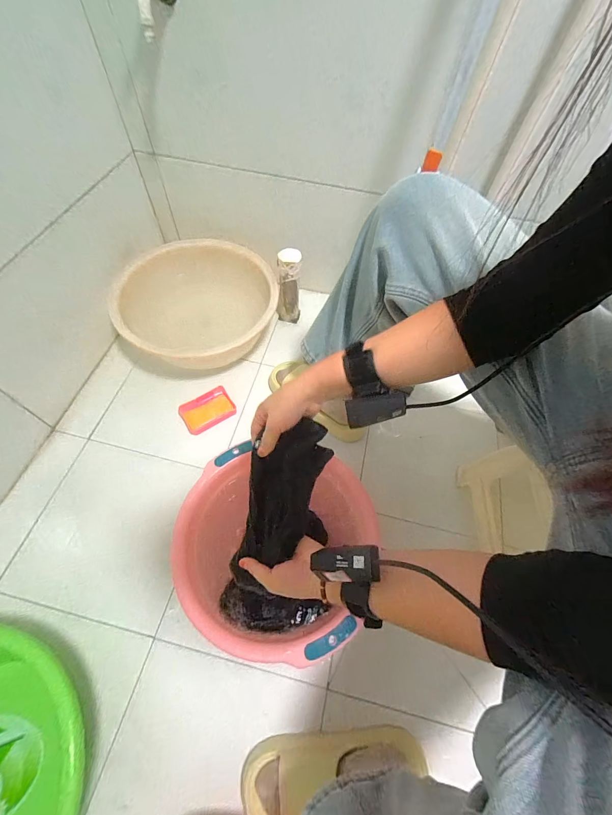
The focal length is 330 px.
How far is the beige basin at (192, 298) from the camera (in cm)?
82.4
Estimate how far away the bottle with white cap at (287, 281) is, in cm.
83.9
